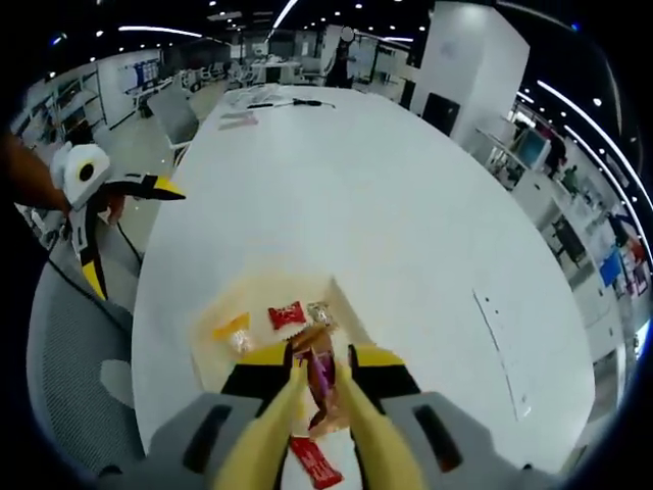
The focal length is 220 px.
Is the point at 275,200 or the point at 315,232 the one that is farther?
the point at 275,200

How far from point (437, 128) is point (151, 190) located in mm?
2785

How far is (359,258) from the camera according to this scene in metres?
0.336

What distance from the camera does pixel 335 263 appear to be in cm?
32.5

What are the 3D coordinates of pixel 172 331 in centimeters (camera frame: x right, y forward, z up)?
(-20.5, 22.5, -11.1)

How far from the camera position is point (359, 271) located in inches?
12.67

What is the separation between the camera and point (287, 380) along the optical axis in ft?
0.229

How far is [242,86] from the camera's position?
370.4 centimetres

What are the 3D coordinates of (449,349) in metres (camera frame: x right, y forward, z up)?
(0.188, 0.252, -0.147)

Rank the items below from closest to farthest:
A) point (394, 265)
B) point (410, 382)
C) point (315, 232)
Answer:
point (410, 382), point (394, 265), point (315, 232)

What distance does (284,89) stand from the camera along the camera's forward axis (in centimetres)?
110.5

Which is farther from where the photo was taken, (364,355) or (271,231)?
(271,231)

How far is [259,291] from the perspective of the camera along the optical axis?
0.271m

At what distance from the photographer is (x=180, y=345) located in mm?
216

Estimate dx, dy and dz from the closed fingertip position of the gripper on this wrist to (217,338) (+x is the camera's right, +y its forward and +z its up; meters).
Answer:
(-0.131, 0.081, -0.045)

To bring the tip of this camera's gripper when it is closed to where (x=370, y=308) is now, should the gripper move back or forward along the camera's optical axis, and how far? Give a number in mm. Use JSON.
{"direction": "forward", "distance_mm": 157}

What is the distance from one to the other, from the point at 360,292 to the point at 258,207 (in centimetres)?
23.6

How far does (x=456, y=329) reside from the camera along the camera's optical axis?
0.896 feet

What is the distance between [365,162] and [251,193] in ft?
1.024

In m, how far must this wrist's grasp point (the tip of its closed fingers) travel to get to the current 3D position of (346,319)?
0.128

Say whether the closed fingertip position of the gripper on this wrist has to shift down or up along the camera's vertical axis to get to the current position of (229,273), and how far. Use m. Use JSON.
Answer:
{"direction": "up", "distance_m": 0.022}

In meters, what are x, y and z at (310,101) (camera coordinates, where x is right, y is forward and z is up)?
(-0.058, 0.848, 0.712)

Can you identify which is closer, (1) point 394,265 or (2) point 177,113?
(1) point 394,265

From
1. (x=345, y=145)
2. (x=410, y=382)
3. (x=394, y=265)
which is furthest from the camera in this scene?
(x=345, y=145)

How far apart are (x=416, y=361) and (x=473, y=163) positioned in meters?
0.900

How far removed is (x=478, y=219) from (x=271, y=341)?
556 millimetres

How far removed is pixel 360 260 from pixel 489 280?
28.5cm
